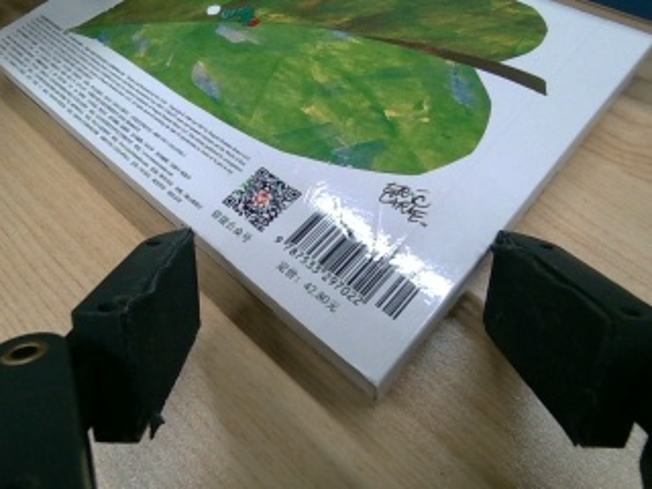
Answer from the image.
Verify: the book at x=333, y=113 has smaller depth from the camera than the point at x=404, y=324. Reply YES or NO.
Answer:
NO
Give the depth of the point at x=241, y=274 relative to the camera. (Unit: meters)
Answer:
0.095 m
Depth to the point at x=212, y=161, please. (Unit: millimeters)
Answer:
110 mm
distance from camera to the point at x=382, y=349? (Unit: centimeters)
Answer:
8.5 cm
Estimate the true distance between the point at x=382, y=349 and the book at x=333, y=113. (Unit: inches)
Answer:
2.5 in
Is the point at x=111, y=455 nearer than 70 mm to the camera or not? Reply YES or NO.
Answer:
NO
